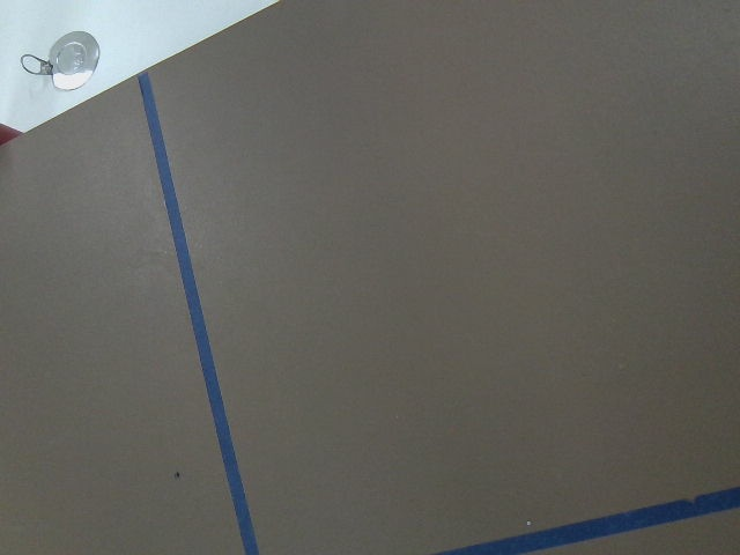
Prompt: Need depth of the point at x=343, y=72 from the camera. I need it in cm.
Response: 37.9 cm

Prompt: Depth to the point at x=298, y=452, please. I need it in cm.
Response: 36.0 cm

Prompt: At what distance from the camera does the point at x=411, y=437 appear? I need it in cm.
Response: 33.9 cm

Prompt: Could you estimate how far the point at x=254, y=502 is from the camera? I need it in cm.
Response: 36.5 cm

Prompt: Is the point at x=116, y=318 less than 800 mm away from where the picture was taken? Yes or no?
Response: yes

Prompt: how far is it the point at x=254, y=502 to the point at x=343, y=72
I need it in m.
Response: 0.305 m

